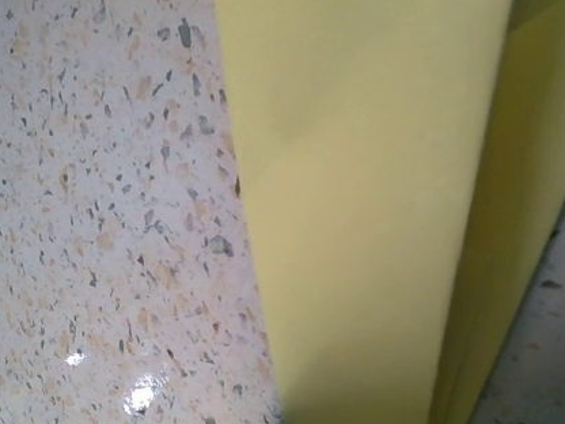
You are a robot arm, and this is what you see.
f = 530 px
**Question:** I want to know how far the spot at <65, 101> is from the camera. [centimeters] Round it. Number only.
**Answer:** 12

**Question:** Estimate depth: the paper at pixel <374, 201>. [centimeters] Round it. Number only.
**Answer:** 8

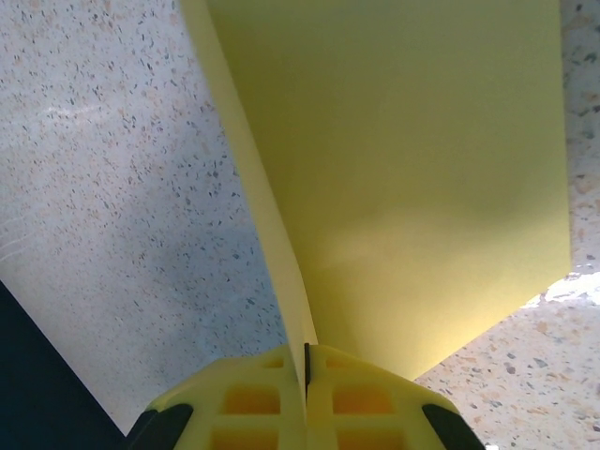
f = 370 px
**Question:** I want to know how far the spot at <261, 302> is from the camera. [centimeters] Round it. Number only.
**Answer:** 18

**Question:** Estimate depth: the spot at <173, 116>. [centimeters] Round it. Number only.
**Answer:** 15

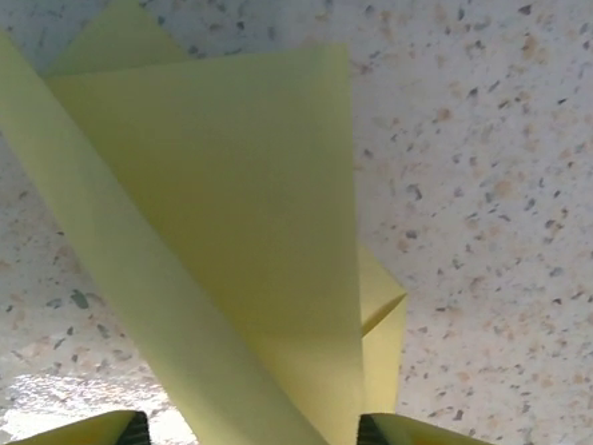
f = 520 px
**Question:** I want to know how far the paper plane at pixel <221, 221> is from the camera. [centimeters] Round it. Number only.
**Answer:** 12

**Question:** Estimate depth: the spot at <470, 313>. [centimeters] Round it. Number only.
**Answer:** 14

